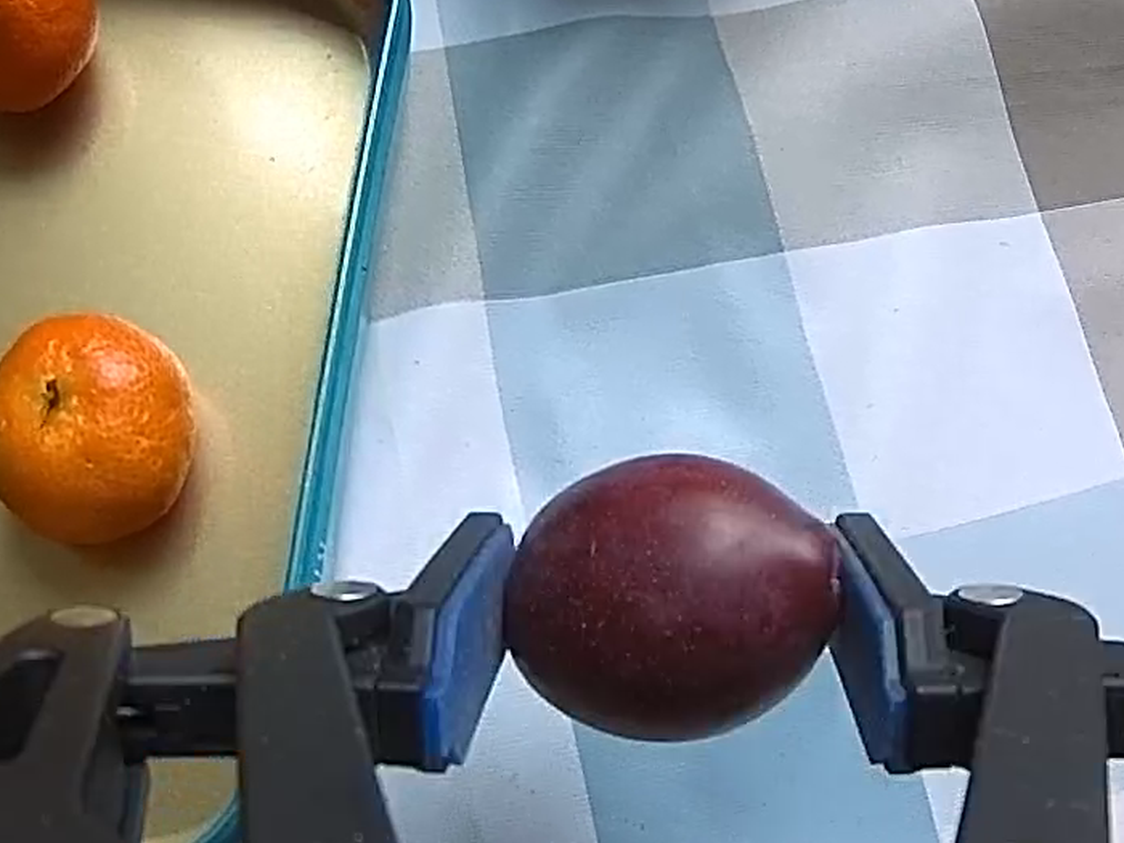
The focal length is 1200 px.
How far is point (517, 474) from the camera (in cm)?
22.4
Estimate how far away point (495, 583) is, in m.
0.13
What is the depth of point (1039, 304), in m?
0.26
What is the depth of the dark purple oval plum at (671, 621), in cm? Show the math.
True span ~ 3.2 cm
Endpoints: (671, 455), (671, 739)
Span in pixels = 739 - 455 = 284 px
Distance = focal length * true span / span in pixels = 1200 * 3.2 / 284 = 13.5 cm
